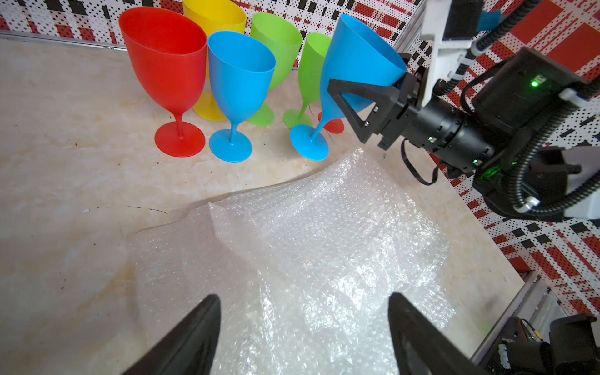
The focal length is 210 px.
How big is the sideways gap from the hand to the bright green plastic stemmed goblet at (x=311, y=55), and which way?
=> Right 14 mm.
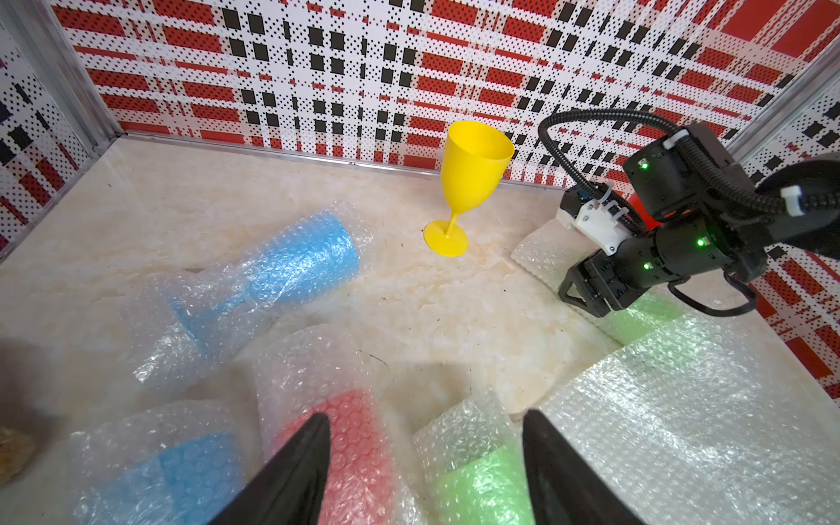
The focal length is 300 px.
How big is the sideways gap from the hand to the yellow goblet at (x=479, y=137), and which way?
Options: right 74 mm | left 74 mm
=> right 74 mm
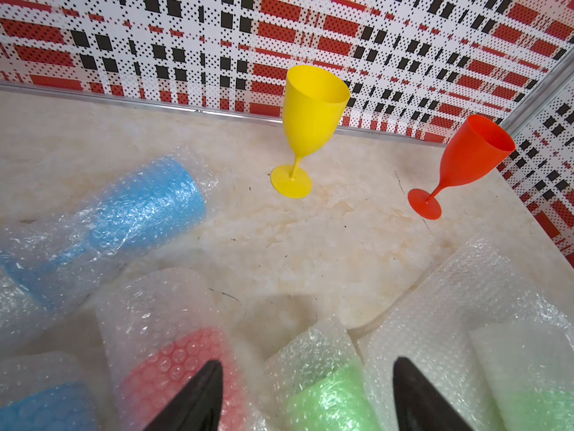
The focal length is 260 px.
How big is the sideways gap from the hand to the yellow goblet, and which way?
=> Right 10 mm.
